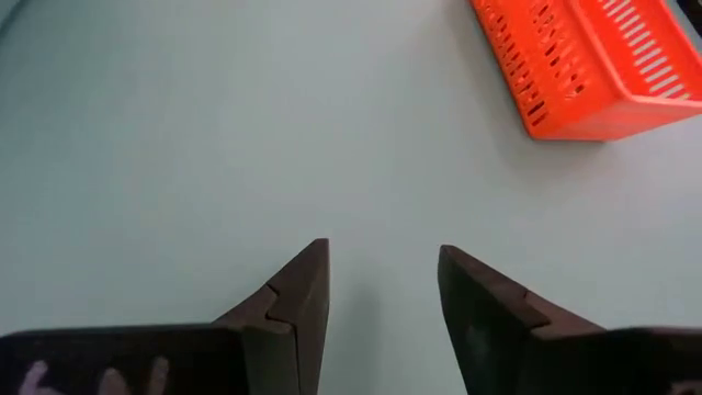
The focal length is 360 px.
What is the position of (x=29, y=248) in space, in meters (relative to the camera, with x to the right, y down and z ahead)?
(-0.084, 0.013, 0.089)

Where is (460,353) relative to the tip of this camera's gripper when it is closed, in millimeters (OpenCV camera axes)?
(16, 21, -20)

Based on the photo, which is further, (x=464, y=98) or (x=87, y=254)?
(x=464, y=98)

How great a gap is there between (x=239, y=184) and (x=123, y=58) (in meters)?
0.060

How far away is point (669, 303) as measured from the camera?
0.633ft

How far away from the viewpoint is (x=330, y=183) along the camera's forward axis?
135 millimetres

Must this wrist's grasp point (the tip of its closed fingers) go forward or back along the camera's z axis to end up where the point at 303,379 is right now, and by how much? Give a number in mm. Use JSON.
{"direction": "back", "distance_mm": 37}

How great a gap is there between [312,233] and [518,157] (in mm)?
127

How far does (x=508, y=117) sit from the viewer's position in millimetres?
201

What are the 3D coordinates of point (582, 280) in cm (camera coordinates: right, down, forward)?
(11.1, 4.0, 17.2)

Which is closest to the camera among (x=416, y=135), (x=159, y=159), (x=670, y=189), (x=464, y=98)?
(x=159, y=159)

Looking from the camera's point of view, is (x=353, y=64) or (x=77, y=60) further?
(x=353, y=64)

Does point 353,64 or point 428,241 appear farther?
point 353,64

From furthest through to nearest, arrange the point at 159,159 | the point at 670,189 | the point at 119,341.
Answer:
the point at 670,189 → the point at 159,159 → the point at 119,341

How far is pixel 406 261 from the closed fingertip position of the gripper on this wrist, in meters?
0.028

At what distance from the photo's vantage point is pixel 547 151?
0.204m

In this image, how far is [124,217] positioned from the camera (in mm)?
101

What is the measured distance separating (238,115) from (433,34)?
0.433ft

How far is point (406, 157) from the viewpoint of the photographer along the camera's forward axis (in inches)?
6.17

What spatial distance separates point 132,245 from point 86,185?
0.022 m

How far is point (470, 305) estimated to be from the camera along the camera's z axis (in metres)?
0.082

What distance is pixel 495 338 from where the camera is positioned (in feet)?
0.236

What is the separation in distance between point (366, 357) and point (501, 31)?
200mm

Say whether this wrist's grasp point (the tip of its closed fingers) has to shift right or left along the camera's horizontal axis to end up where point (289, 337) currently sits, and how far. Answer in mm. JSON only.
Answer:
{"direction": "left", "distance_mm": 22}

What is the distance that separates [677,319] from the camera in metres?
0.189

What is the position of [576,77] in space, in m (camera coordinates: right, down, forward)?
(0.109, -0.060, 0.174)
